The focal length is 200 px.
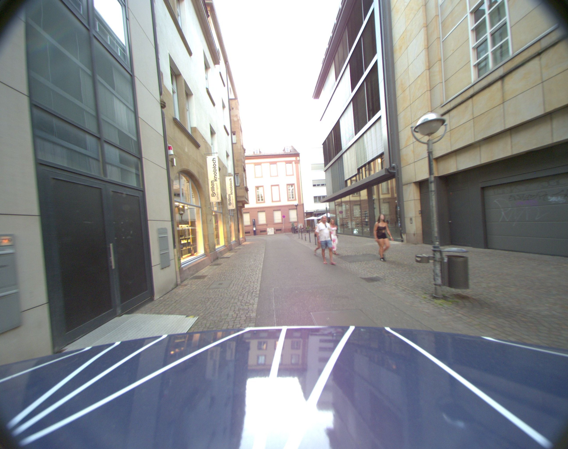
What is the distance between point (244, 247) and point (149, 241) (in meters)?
11.8

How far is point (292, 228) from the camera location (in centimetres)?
3502

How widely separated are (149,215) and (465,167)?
10388 mm

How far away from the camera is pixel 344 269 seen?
709 cm

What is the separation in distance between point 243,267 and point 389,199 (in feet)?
34.8

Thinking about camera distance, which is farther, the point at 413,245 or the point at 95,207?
the point at 413,245

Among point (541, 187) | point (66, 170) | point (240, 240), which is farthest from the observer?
point (240, 240)

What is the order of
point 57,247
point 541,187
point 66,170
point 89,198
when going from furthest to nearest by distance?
1. point 541,187
2. point 66,170
3. point 89,198
4. point 57,247

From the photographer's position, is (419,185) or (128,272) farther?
(419,185)

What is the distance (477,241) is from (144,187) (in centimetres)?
1103

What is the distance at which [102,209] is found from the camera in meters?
3.27

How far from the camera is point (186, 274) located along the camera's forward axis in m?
6.44

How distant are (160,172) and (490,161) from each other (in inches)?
397

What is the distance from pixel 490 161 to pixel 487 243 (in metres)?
2.98

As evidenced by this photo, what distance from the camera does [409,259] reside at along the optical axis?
7.72 meters

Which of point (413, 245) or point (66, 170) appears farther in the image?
point (413, 245)

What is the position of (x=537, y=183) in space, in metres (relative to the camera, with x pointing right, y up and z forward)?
(7.47, 1.28, 5.89)

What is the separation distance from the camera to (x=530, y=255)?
244 inches

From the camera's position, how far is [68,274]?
2.68 metres

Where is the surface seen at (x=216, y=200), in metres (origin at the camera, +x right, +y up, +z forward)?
(-3.16, 1.23, 9.22)

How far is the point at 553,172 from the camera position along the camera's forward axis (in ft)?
17.9

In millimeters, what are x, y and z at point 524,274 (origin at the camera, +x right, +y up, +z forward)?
(5999, -1193, 4999)

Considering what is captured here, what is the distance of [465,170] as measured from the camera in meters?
7.47
